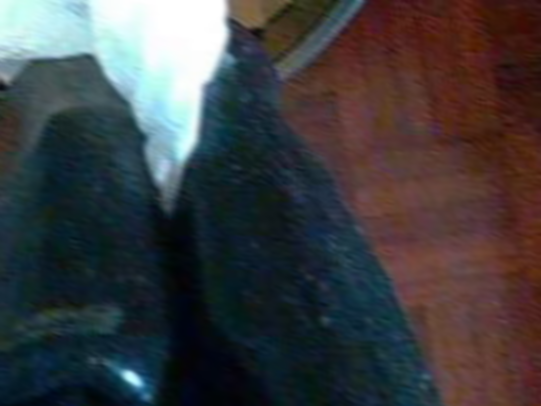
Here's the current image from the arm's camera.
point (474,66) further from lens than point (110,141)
Yes.

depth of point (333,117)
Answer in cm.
About 66.4 cm.

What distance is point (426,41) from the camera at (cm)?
About 66.6 cm.

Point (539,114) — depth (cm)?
About 69.5 cm.

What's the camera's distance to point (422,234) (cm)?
About 69.0 cm.

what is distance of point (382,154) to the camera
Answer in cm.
About 67.5 cm.

